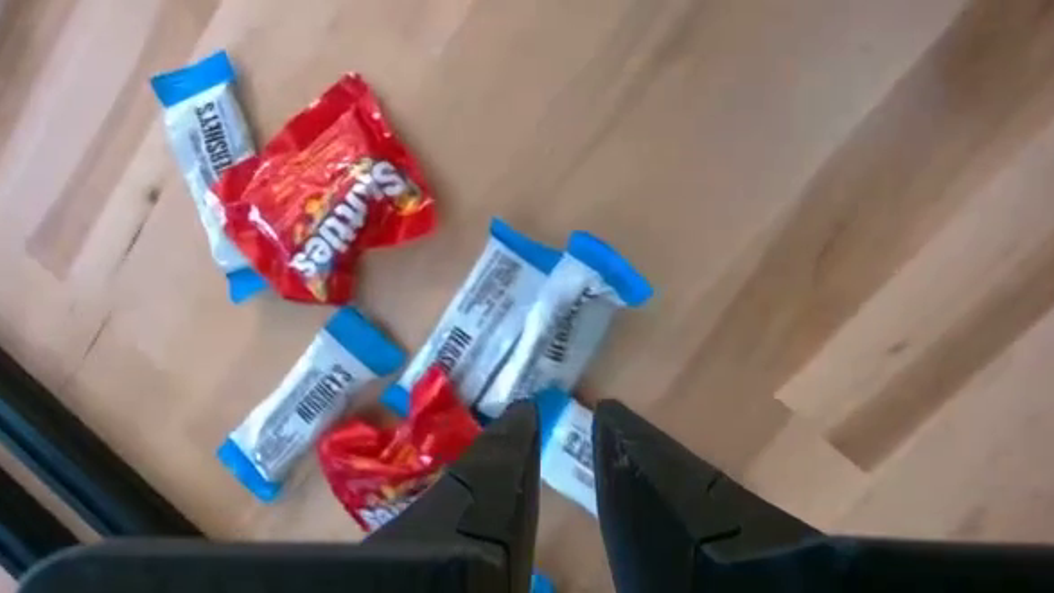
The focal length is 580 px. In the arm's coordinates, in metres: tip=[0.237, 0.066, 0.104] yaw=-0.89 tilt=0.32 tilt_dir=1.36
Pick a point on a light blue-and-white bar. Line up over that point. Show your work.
Light blue-and-white bar: pixel (566, 448)
Spot straight below the gripper: (607, 347)
Gap right in the picture ≈ -0.013 m
Gap up in the picture ≈ -0.035 m
Picture right, in the arm's axes = (cos(yaw), sin(yaw)) = (cos(-0.89), sin(-0.89)) = (0.629, -0.777)
Picture up, in the arm's axes = (-sin(yaw), cos(yaw)) = (0.777, 0.629)
Move = gap right × picture right + gap up × picture up = -0.013 × (0.629, -0.777) + (-0.035) × (0.777, 0.629) = (-0.035, -0.012) m
Goal = tip + move = (0.237, 0.066) + (-0.035, -0.012) = (0.202, 0.054) m
Length of the move = √((-0.035)² + (-0.012)²) = 0.037 m
Lined up already (within 0.02 m)? 0.037 ≥ 0.02, so no
